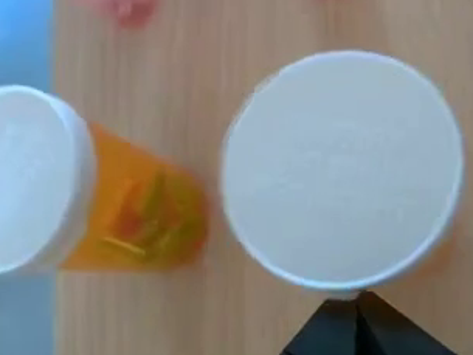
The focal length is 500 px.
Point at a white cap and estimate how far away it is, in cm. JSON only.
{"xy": [13, 163], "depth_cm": 12.7}
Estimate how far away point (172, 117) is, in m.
0.190
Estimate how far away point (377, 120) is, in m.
0.093
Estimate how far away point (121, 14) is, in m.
0.191
